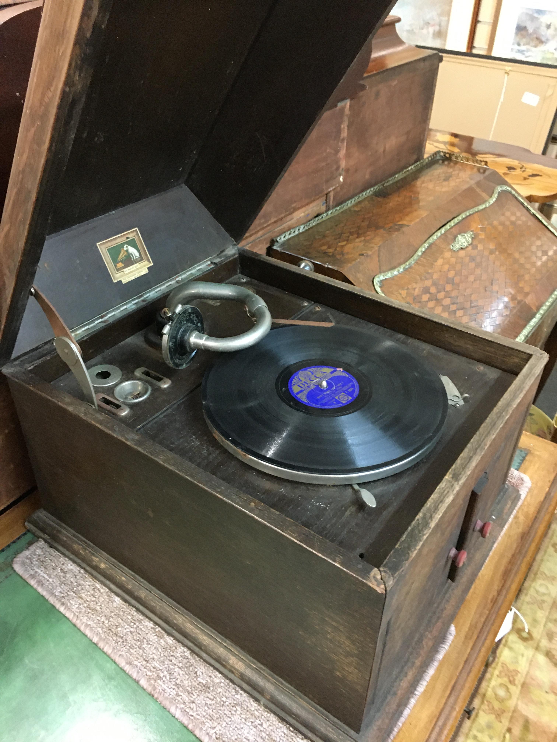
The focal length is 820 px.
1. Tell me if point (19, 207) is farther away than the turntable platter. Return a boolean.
False
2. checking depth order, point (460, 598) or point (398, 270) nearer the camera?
Point (460, 598)
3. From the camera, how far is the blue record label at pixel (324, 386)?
34.5 inches
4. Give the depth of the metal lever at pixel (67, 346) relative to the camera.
31.7 inches
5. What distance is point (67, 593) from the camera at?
35.6 inches
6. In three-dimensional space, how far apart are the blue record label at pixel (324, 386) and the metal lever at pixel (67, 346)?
10.6 inches
